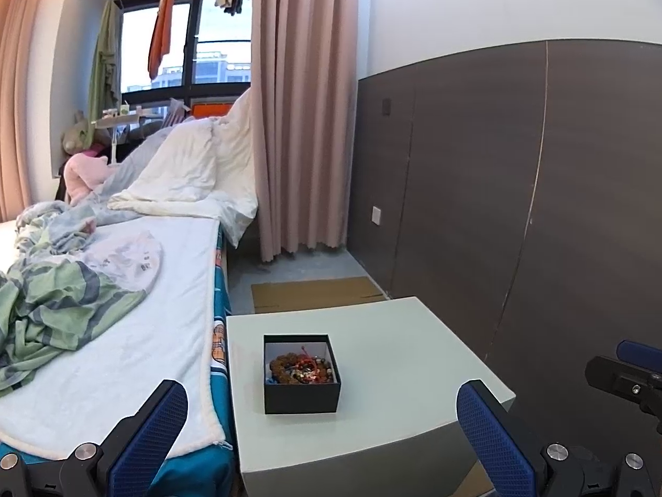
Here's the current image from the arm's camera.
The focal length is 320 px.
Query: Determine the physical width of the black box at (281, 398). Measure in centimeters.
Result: About 11.6 cm, judging by the image.
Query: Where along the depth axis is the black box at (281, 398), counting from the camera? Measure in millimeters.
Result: Approximately 417 mm.
